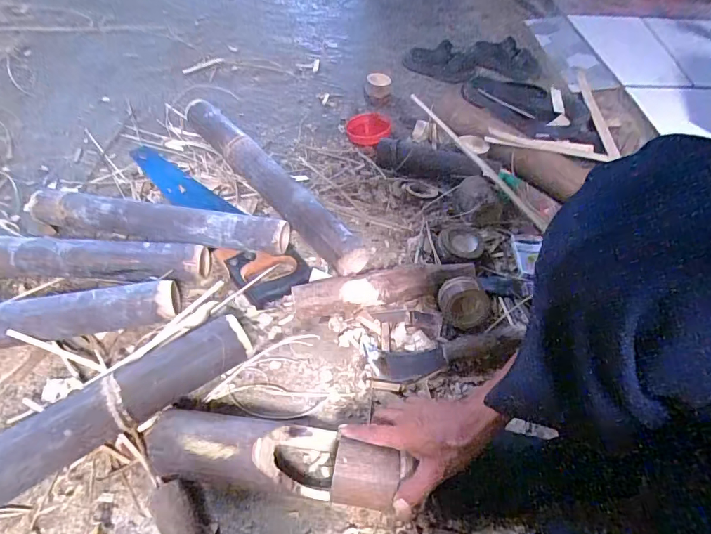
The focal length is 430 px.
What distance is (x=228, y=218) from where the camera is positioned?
669mm

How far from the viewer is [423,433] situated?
470 mm

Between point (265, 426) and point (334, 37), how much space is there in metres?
1.033

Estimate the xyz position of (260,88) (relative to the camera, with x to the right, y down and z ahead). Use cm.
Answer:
(-22.3, -41.8, 100.4)

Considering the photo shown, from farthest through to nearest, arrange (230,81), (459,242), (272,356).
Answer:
1. (230,81)
2. (459,242)
3. (272,356)

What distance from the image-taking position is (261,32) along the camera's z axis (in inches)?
43.63

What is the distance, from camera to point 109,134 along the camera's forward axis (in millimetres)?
853

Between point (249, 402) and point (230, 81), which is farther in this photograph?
point (230, 81)

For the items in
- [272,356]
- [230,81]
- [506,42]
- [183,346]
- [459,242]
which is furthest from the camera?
[506,42]

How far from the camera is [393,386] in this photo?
0.607 metres

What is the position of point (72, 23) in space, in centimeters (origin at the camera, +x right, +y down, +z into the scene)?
(-68.5, -58.8, 103.5)

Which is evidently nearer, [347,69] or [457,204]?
[457,204]

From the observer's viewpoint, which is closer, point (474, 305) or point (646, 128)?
point (474, 305)

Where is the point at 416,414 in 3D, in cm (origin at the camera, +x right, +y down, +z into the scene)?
(7.1, 17.2, 49.8)

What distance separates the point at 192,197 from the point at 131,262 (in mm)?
188

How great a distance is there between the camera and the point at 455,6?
129.1 cm

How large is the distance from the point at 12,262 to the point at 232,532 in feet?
1.629

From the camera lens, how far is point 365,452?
0.500 meters

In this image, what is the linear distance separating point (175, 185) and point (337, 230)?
0.323 metres

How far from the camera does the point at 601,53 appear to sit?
3.666 ft

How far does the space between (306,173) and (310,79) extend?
33.2 centimetres

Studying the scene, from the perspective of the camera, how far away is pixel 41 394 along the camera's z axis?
571mm

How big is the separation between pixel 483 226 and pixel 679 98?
665 mm
